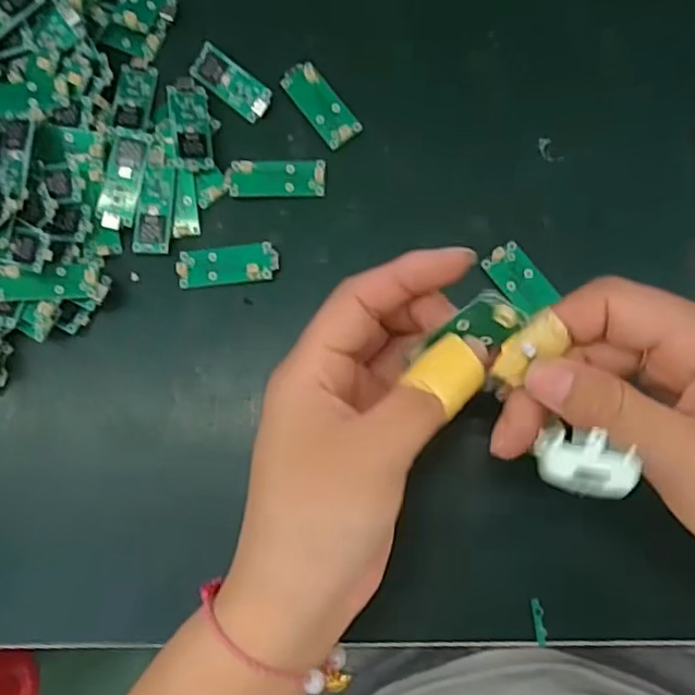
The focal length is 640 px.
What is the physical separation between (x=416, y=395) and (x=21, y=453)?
22.2 cm

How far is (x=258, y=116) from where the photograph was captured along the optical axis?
331 millimetres

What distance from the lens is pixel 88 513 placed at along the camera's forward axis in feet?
1.02

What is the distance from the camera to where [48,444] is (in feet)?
1.04

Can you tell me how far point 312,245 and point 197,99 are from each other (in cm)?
10.0

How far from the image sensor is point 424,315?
0.729 ft

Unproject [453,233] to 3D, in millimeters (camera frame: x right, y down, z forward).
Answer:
(51, -54, 306)

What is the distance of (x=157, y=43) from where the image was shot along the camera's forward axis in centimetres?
34.7

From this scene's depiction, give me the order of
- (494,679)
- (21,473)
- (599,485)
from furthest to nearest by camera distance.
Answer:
1. (494,679)
2. (21,473)
3. (599,485)

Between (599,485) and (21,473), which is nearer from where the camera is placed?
(599,485)

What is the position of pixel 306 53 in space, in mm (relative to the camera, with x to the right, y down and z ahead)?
(-21, -152, 331)

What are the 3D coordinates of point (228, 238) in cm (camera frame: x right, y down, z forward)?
(-6.0, -5.5, 32.2)

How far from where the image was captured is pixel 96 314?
1.063 ft

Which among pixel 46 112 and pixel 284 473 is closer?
pixel 284 473

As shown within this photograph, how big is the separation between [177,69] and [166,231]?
0.09 m

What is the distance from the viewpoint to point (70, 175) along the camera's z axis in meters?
0.31

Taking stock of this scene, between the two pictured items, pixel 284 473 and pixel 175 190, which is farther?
pixel 175 190

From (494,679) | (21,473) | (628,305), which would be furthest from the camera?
(494,679)

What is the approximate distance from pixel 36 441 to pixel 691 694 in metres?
0.39

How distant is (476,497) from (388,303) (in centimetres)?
14.6

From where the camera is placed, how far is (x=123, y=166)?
1.054 ft

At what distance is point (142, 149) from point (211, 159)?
0.04 metres

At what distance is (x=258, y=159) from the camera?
0.32 meters
